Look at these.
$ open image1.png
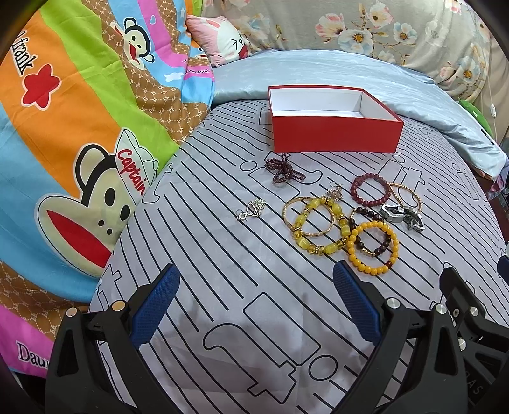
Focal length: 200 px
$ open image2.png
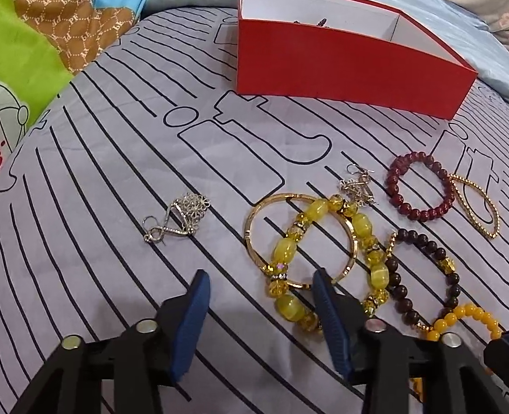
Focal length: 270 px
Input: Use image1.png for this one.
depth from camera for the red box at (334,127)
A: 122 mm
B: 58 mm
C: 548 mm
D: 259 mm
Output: D
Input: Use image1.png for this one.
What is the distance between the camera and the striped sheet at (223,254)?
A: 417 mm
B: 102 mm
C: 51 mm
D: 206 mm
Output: D
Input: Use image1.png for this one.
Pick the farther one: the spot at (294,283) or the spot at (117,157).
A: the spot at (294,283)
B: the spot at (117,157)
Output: B
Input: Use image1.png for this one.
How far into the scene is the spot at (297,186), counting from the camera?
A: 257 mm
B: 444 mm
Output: A
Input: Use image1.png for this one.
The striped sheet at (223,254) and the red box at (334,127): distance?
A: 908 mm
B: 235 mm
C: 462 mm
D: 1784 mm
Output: B
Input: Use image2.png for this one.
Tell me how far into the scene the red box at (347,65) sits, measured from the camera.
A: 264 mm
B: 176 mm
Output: B
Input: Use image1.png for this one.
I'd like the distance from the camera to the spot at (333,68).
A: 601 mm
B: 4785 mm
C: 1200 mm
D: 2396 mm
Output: A
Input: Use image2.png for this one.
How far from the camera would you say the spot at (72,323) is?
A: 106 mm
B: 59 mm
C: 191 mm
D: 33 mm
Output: A
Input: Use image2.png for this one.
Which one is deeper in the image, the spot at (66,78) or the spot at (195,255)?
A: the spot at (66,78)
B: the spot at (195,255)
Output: A
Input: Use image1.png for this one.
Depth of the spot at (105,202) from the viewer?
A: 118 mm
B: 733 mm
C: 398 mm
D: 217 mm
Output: D
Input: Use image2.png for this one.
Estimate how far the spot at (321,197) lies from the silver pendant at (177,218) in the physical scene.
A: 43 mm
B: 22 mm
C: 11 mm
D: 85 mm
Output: D
